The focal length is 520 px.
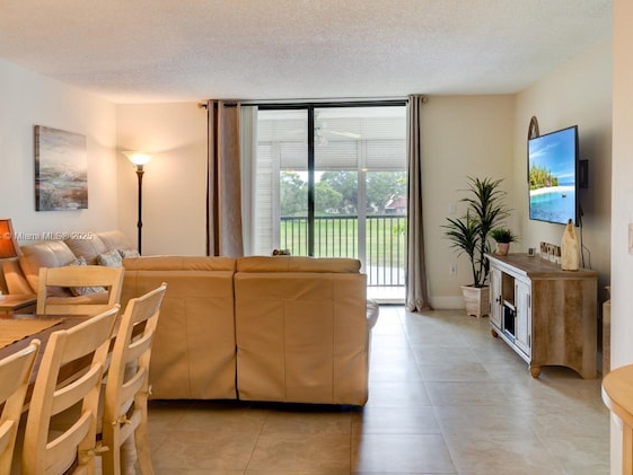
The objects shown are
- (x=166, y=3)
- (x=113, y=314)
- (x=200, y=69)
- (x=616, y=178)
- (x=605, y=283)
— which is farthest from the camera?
(x=200, y=69)

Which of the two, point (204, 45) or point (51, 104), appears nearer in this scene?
point (204, 45)

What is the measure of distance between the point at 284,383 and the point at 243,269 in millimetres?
716

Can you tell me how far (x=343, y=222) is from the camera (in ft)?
21.3

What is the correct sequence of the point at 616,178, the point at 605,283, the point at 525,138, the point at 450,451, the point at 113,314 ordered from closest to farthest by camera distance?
the point at 113,314 → the point at 616,178 → the point at 450,451 → the point at 605,283 → the point at 525,138

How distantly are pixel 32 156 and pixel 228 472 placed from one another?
3604 mm

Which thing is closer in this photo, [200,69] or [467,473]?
[467,473]

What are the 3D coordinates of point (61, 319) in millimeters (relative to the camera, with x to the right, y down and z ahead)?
(-1116, 361, 2265)

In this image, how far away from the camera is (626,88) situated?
1939 millimetres

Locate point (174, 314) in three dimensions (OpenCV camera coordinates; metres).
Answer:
(-0.84, 0.45, 3.06)

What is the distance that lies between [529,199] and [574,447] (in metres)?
2.89

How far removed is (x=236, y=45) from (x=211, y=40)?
0.22 m

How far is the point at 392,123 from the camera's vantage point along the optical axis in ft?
21.5

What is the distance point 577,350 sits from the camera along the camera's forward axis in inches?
146

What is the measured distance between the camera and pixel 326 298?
296 cm

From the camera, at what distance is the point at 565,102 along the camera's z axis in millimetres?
4637

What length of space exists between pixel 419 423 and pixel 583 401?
1158 mm

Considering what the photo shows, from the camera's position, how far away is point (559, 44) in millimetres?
4085

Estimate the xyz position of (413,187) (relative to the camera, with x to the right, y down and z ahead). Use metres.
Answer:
(1.12, -0.57, 6.01)

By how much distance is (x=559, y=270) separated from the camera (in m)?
3.78

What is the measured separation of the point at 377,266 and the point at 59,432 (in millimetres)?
5450

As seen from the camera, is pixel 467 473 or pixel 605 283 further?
pixel 605 283

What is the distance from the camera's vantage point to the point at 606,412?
308cm
